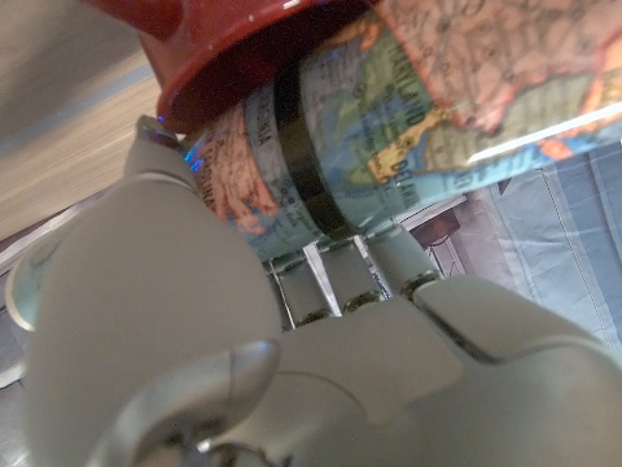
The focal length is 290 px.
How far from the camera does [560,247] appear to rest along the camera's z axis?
1.861ft

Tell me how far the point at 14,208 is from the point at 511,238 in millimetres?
762

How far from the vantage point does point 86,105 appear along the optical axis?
20.7 cm

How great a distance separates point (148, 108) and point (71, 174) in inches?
6.00

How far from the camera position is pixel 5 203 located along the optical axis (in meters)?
0.300

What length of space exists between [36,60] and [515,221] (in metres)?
0.648

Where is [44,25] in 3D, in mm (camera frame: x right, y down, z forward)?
(-131, -94, 129)

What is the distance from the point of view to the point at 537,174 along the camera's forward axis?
1.803 feet

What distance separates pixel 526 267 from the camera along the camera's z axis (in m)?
0.559

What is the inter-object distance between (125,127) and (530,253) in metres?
0.650

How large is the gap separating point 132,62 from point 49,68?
0.050 m

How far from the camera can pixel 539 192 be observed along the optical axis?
55.4cm

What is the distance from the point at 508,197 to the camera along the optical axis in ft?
1.796

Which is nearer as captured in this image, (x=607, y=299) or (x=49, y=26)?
(x=49, y=26)

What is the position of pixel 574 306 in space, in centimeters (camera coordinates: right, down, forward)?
(46.9, 12.3, 58.3)

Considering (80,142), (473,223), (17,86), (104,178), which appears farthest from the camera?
(473,223)

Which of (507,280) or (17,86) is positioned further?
(507,280)

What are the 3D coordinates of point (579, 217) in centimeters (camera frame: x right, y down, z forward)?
(45.8, -2.4, 56.4)

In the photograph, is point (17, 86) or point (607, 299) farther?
point (607, 299)

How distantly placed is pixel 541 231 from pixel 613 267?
0.148 m

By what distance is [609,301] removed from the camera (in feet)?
1.938

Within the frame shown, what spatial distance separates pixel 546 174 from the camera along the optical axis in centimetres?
55.0

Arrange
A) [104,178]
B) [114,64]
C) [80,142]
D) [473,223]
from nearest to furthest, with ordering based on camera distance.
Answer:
[114,64] < [80,142] < [104,178] < [473,223]
